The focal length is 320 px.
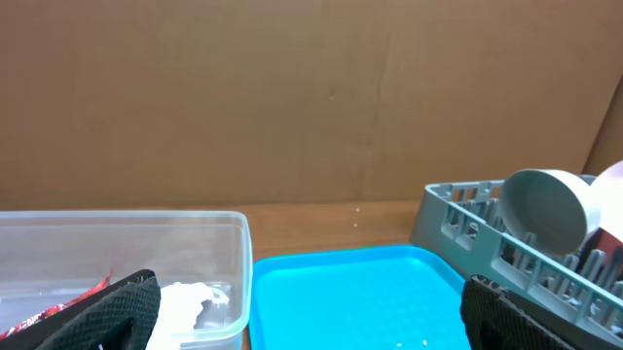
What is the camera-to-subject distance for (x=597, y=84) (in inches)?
30.77

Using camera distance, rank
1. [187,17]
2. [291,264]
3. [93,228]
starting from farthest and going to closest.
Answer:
[187,17] > [291,264] > [93,228]

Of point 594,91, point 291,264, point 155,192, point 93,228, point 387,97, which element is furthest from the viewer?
point 594,91

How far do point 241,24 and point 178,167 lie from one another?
0.908 ft

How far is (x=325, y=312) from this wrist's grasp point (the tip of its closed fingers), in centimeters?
31.5

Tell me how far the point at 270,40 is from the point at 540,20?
23.11 inches

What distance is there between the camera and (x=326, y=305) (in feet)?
1.286

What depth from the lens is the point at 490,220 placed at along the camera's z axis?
0.611 metres

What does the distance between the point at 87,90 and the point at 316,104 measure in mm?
386

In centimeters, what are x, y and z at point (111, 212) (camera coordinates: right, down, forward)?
(-22.7, 4.1, 35.5)

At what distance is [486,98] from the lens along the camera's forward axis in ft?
2.318

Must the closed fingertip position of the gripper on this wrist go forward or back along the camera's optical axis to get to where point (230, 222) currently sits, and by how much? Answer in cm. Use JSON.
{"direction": "forward", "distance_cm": 28.0}

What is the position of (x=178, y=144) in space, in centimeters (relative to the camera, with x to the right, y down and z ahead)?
(-24.1, -5.7, 56.9)

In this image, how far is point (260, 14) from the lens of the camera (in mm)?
527

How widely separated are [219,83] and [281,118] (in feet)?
0.416

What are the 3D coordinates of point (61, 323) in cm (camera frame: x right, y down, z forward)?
(-4.9, 2.9, 6.2)

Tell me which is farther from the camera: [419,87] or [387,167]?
[387,167]

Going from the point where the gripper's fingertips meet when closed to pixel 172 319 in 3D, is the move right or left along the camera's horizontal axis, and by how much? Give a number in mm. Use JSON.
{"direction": "left", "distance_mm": 147}

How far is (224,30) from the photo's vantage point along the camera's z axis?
52.3cm

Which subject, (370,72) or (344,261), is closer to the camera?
(344,261)

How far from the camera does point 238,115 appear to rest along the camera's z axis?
1.897ft

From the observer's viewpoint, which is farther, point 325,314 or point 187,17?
point 187,17

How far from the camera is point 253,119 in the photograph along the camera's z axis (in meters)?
0.587

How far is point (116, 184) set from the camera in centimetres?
56.6

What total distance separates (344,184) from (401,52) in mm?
290

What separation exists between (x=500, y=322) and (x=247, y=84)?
0.548m

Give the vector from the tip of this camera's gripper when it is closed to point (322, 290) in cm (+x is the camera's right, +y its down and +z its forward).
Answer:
(1.5, 11.8, 32.3)
